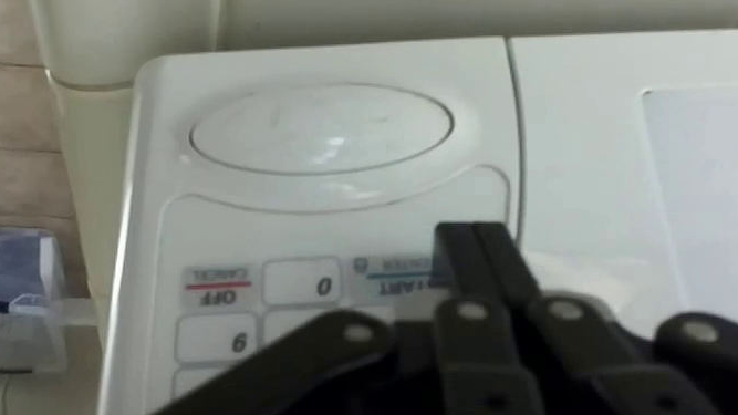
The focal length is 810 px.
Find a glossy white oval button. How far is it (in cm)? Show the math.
Position in the image: (332, 128)
Edges: (191, 138), (452, 121)
Apparent size = √((452 − 191)² + (138 − 121)²) = 262 px
Actual size ≈ 6.4 cm
Distance = focal length × actual size ÷ apparent size = 810 × 6.4 ÷ 262 = 19.8 cm
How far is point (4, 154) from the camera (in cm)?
186.9
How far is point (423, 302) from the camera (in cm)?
17.4
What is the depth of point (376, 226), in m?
0.185
